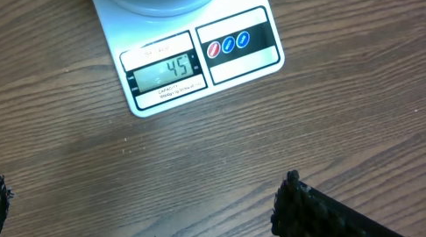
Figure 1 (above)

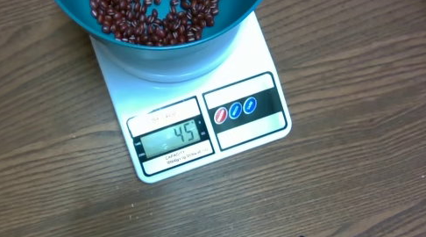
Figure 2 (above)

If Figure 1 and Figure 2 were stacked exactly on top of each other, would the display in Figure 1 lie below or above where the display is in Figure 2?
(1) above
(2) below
1
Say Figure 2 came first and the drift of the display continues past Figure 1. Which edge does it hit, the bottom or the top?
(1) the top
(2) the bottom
1
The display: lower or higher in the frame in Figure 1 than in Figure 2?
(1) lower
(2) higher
2
